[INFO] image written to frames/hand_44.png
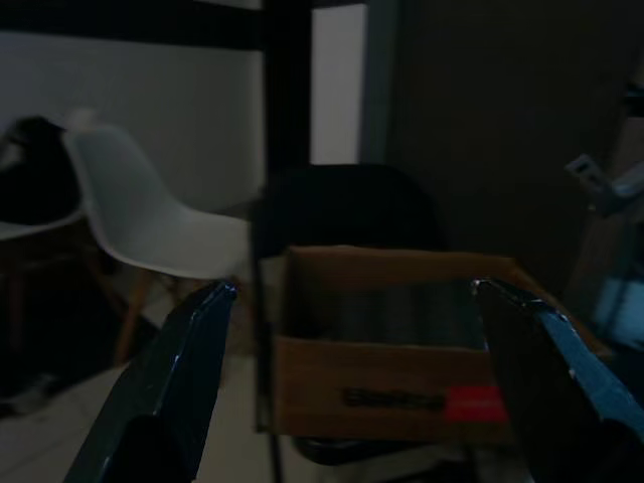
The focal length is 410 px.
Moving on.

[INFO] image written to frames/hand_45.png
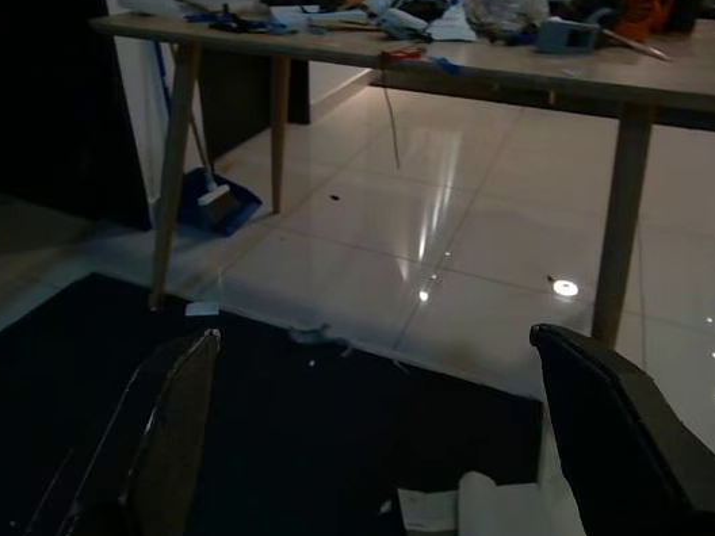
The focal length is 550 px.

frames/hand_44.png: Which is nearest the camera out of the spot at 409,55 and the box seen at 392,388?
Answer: the box seen at 392,388
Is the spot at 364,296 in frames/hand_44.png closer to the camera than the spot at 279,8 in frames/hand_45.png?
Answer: yes
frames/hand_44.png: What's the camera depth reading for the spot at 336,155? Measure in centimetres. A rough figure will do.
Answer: around 103 cm
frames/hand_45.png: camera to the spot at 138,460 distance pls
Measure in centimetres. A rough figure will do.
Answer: around 7 cm
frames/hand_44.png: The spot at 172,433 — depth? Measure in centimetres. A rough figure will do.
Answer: around 7 cm
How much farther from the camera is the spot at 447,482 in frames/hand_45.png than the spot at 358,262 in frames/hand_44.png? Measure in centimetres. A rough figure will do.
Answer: 17 cm
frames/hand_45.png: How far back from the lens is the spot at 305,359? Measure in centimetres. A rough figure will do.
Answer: around 130 cm
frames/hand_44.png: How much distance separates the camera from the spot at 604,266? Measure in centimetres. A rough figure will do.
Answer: around 83 cm
